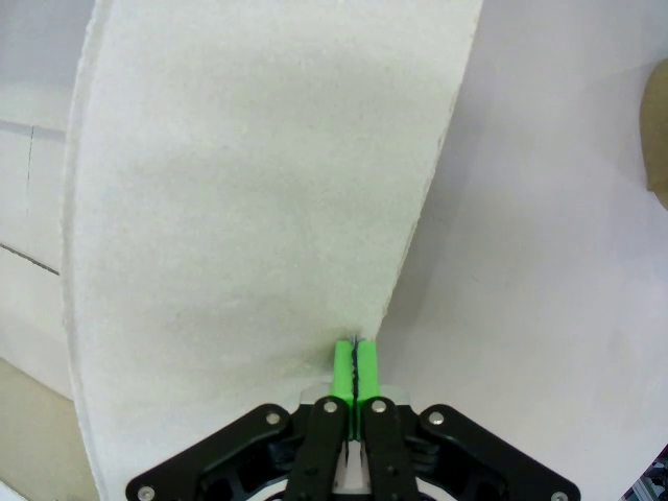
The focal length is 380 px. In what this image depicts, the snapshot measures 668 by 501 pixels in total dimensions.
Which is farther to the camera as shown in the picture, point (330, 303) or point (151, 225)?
point (330, 303)

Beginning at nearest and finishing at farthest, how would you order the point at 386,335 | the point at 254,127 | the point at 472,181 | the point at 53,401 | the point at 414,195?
the point at 254,127 → the point at 414,195 → the point at 472,181 → the point at 386,335 → the point at 53,401

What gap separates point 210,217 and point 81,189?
0.04 meters

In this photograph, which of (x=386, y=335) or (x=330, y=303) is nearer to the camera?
(x=330, y=303)

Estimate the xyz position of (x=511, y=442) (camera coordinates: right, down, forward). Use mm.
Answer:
(131, 135, 230)

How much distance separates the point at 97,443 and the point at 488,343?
0.21 meters

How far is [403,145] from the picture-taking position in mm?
109

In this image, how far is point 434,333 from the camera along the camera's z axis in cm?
20.4

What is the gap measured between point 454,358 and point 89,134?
0.21 metres

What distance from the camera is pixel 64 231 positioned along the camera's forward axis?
0.09 metres

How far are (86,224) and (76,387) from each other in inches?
2.57

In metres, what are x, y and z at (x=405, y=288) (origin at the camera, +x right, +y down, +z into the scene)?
(0.038, 0.016, 0.196)

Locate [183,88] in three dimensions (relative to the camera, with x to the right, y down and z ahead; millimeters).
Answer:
(-40, -46, 86)

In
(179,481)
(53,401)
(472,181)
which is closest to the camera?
(179,481)

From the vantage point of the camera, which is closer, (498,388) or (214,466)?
(214,466)

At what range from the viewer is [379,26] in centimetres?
9.1

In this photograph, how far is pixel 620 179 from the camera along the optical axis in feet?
0.55

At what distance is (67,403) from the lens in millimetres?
241

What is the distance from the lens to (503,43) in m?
0.15

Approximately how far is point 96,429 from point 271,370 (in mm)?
80

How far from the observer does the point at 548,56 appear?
15.0cm

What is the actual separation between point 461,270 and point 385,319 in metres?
0.05

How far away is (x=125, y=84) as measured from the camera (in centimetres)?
8.0
